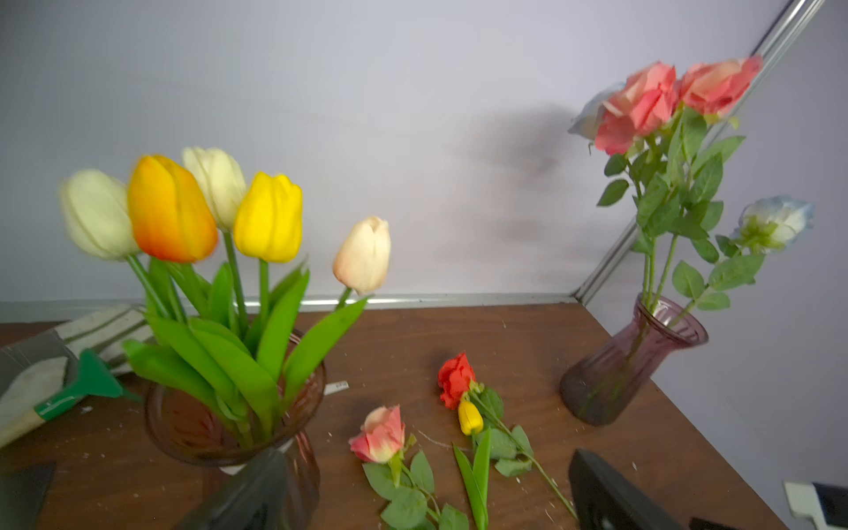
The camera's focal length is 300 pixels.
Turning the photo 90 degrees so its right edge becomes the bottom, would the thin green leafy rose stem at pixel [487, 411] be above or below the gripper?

below

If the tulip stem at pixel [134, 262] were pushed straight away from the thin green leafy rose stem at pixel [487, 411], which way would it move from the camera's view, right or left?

left

